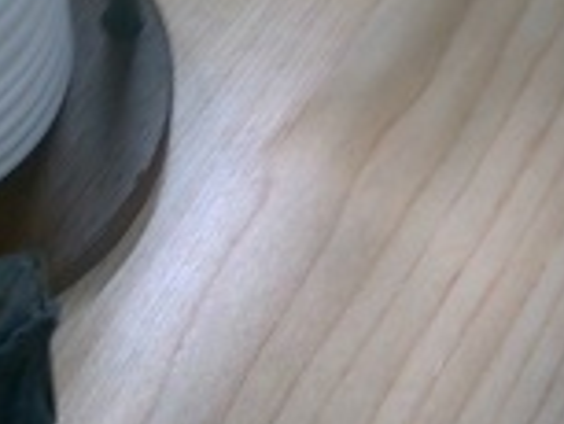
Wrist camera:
I'd like the distance from the camera to point x=554, y=60. Answer in a sentence.

I'd say 0.194 m.

Need depth of point x=403, y=363 from the camera. Tell me briefly.

About 0.152 m.

If I drew a straight line from point x=433, y=160 to point x=278, y=127, how long would it be? Tell me briefly.

Estimated: 0.034 m.

How far off is point x=164, y=418 from whoever took this picture? Answer in a sentence.

The camera is 0.140 m from point x=164, y=418.

is point x=558, y=414 closer than 0.06 m to the camera

no

Give me the range from the camera to point x=433, y=160. Tell me briefly.

Looks like 0.175 m.

